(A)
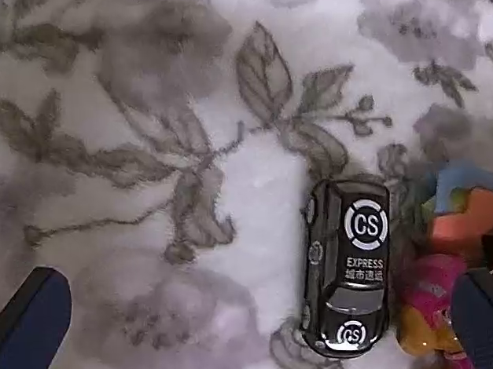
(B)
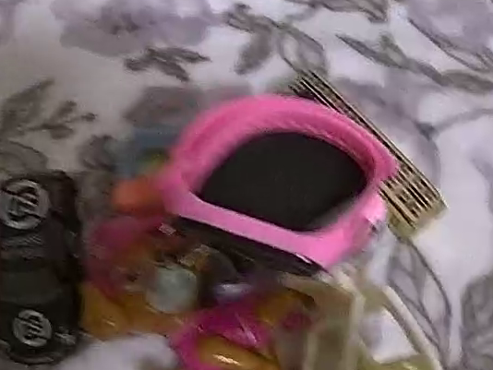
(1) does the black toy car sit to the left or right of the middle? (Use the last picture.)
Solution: left
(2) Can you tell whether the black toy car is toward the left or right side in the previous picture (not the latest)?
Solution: right
